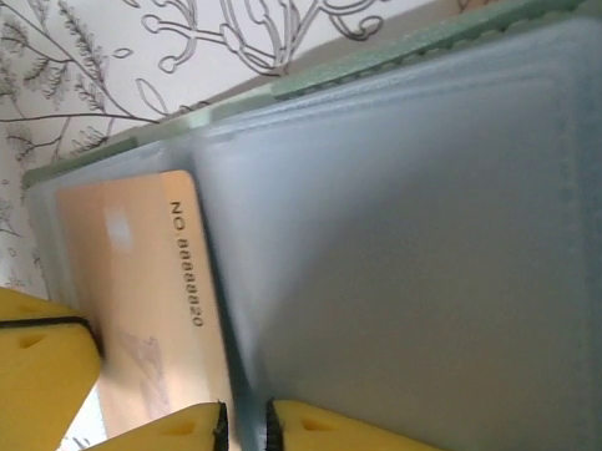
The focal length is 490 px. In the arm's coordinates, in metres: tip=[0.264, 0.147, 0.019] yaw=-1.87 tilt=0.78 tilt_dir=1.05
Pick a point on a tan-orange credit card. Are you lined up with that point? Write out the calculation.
Tan-orange credit card: at (137, 257)
Spot straight below the gripper: (262, 415)
Error right in the picture ≈ -0.034 m
Error up in the picture ≈ 0.026 m
Picture right, in the arm's axes = (cos(yaw), sin(yaw)) = (cos(-1.87), sin(-1.87)) = (-0.295, -0.956)
Picture up, in the arm's axes = (-sin(yaw), cos(yaw)) = (0.956, -0.295)
Move = error right × picture right + error up × picture up = -0.034 × (-0.295, -0.956) + 0.026 × (0.956, -0.295) = (0.035, 0.025) m
Target = tip + move = (0.264, 0.147) + (0.035, 0.025) = (0.299, 0.172) m
Distance to move = √(0.035² + 0.025²) = 0.043 m
Lined up (within 0.02 m)? 0.043 ≥ 0.02, so no
